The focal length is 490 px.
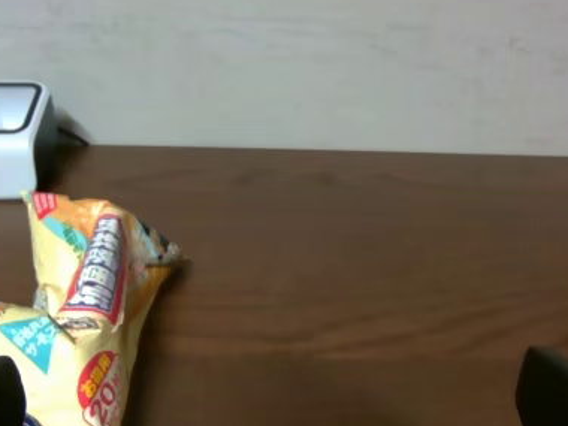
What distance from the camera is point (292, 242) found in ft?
1.398

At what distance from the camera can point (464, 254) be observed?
0.423m

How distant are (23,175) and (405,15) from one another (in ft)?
1.409

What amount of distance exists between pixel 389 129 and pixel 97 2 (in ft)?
1.184

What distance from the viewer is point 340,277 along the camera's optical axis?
0.389 metres

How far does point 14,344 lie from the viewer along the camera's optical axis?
0.213 metres

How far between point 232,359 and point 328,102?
1.188 feet

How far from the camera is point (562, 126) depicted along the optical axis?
60.7cm

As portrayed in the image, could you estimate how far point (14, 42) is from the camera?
528mm

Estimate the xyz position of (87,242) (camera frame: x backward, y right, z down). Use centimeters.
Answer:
(-29.1, -12.0, 1.8)

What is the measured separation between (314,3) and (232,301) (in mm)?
342

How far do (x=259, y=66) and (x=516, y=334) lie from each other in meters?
0.380

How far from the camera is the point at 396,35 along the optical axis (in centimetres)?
54.4

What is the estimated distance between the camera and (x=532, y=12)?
540 mm

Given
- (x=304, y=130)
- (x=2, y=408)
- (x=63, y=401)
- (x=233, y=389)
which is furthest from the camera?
(x=304, y=130)

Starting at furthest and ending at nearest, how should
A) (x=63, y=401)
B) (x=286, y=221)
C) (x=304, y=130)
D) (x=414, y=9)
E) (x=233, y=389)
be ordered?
(x=304, y=130), (x=414, y=9), (x=286, y=221), (x=233, y=389), (x=63, y=401)

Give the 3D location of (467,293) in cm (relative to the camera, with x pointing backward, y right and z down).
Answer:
(-37.8, 14.1, 6.2)

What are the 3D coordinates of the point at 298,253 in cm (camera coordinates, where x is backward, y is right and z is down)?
(-41.3, 1.2, 3.4)

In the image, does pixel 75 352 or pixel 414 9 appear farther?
pixel 414 9

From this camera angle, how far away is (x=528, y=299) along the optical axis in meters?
0.375

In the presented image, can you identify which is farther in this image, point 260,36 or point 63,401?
point 260,36

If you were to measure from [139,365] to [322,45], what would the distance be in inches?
15.68
